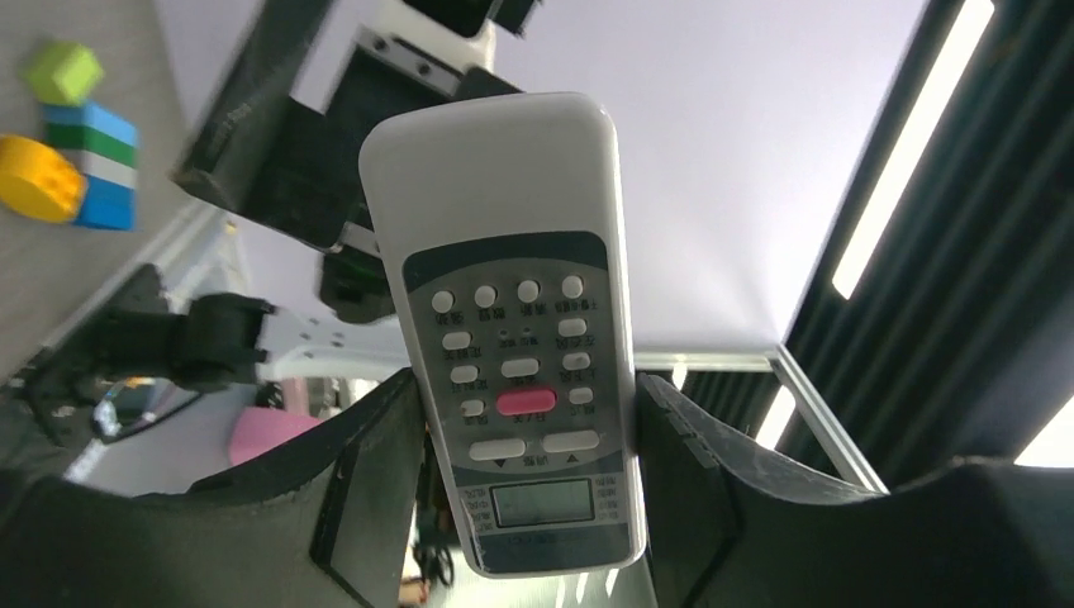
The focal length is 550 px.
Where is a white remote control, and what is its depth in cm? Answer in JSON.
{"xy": [490, 171], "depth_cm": 10.6}
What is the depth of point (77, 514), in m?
0.038
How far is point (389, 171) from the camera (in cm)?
10.6
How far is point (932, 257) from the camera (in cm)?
203.3
